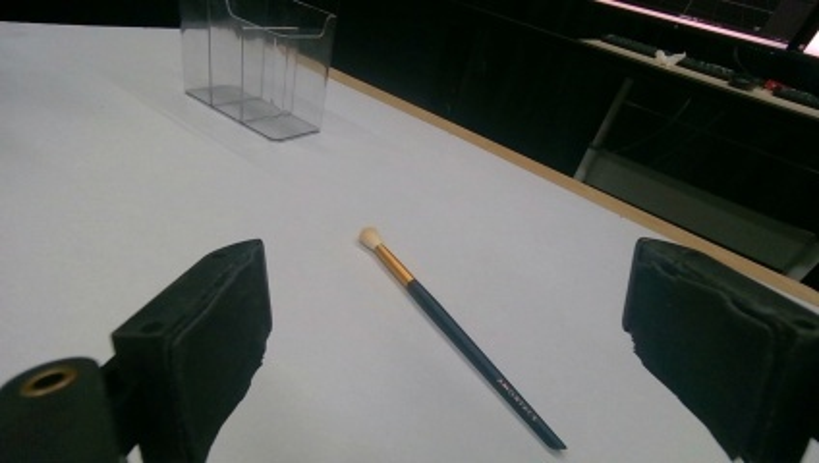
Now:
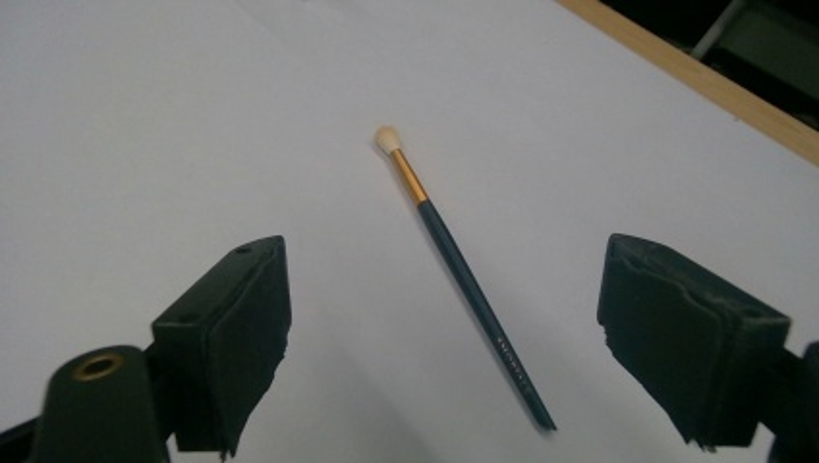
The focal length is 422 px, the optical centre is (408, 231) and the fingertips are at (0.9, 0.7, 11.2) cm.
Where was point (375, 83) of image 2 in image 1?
[349, 198]
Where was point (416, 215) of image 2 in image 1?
[405, 292]
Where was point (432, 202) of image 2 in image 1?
[419, 281]
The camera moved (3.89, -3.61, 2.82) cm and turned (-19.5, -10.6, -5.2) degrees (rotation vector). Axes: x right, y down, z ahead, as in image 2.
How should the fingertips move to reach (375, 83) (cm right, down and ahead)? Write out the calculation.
Same point in image 1: (349, 198)
Lens distortion: small
Corrected for the turn = (349, 198) rotated by (19.5, 10.6, 5.2) degrees = (437, 42)
Parallax in x = 437 - 375 = 62 px
Pixels from centre = 437 - 408 = 29 px
Depth = (focal length · move right - pixels from centre · move ahead) / parallax = (422 · 3.89 - 29 · 2.82) / 62 = (1641.58 - 81.78) / 62 = 1559.8 / 62 = 25.2 cm
Right of the camera = (x - centre x) · depth / focal length = (375 - 408) · 25.2 / 422 = -2.0 cm
Down from the camera = (y - centre y) · depth / focal length = (83 - 231) · 25.2 / 422 = -8.8 cm
From the fingertips = (right, down, depth) - fingertips = (-2.0, -8.8, 25.2) - (0.9, 0.7, 11.2) = (-2.9, -9.5, 14.0) cm
Between the fingers? no
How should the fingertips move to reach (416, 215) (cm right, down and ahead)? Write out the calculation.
Same point in image 1: (405, 292)
Lens distortion: small
Corrected for the turn = (405, 292) rotated by (19.5, 10.6, 5.2) degrees = (486, 150)
Parallax in x = 486 - 416 = 70 px
Pixels from centre = 486 - 408 = 78 px
Depth = (focal length · move right - pixels from centre · move ahead) / parallax = (422 · 3.89 - 78 · 2.82) / 70 = (1641.58 - 219.96) / 70 = 1421.62 / 70 = 20.3 cm
Right of the camera = (x - centre x) · depth / focal length = (416 - 408) · 20.3 / 422 = 0.4 cm
Down from the camera = (y - centre y) · depth / focal length = (215 - 231) · 20.3 / 422 = -0.8 cm
From the fingertips = (right, down, depth) - fingertips = (0.4, -0.8, 20.3) - (0.9, 0.7, 11.2) = (-0.5, -1.5, 9.1) cm
Between the fingers? no
